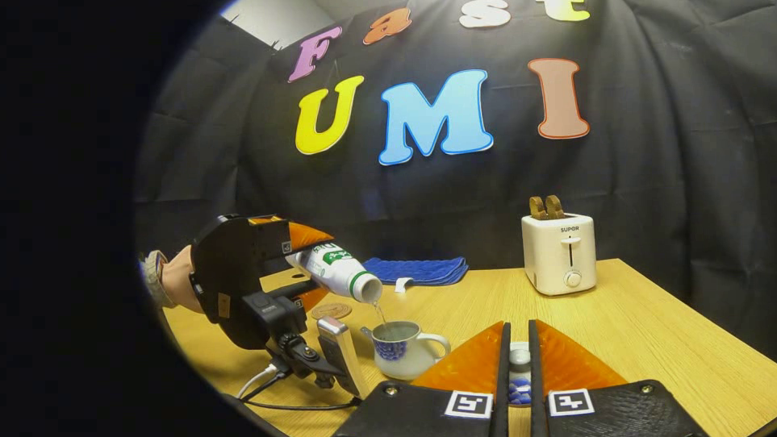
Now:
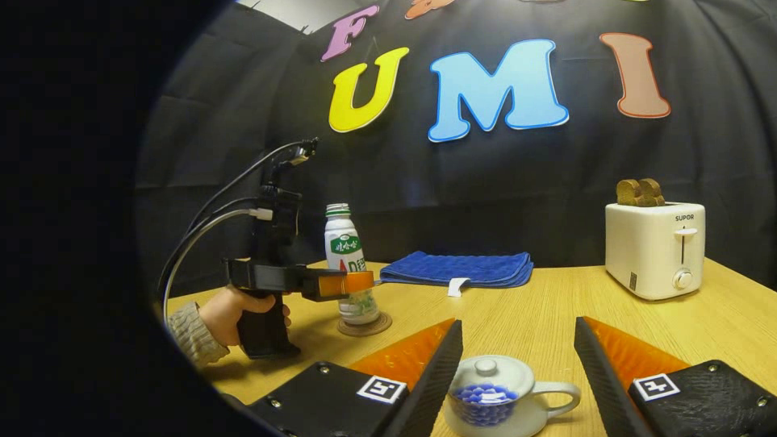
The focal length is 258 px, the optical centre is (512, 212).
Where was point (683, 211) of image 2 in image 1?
[571, 223]
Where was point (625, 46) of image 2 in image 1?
[551, 71]
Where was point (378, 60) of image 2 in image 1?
[337, 86]
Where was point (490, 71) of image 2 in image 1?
[431, 101]
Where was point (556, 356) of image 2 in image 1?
[460, 337]
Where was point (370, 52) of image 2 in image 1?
[331, 76]
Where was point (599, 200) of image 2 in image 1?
[519, 213]
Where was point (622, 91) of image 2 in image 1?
[543, 115]
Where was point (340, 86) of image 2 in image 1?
[305, 110]
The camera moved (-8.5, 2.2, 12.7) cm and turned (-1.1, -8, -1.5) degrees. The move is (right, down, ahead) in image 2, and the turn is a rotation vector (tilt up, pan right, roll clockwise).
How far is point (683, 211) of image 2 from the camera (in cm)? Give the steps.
Match in image 1: (571, 223)
Lens distortion: too large to triangulate
Estimated depth ≈ 32.3 cm
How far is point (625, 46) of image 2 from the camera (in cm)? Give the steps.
Match in image 1: (551, 71)
Lens distortion: too large to triangulate
Estimated depth ≈ 54.4 cm
